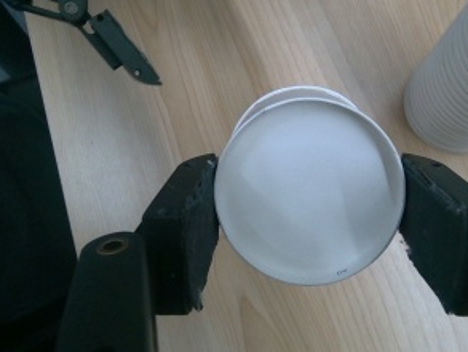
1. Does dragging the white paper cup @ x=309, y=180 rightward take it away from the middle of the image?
yes
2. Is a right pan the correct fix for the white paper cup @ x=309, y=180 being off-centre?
yes
